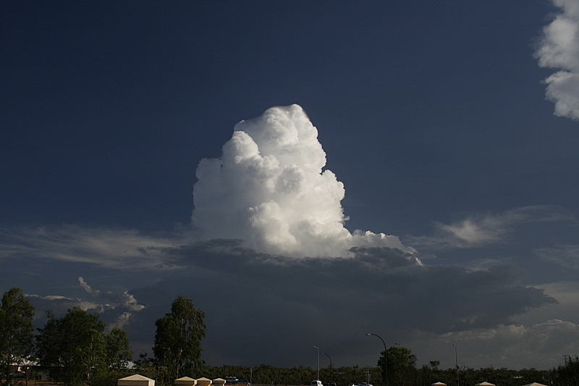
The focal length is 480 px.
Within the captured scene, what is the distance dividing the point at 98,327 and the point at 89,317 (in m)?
2.21

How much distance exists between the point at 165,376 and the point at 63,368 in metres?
19.1

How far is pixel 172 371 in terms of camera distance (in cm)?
7488

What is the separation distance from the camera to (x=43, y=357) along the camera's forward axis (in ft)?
262

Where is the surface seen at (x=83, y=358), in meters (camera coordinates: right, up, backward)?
(-25.60, -20.61, -59.88)

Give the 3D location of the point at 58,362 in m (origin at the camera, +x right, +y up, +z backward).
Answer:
(-37.27, -27.30, -77.62)

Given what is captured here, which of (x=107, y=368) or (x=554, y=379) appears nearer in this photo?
(x=554, y=379)

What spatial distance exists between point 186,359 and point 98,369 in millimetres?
20815

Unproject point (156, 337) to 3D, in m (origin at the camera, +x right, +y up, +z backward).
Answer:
(-21.98, -23.95, -79.69)

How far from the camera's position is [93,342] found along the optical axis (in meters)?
61.0

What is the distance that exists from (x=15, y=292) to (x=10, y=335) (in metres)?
6.12

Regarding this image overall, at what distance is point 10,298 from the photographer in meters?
69.7

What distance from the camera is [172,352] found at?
78.5m

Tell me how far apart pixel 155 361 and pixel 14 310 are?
75.2ft

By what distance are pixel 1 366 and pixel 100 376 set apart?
71.7ft

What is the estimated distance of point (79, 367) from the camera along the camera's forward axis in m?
59.5

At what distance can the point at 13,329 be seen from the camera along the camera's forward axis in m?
69.5

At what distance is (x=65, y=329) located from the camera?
252ft

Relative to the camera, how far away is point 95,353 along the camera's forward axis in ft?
198

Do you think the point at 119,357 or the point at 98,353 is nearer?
the point at 98,353

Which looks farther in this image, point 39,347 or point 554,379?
point 39,347
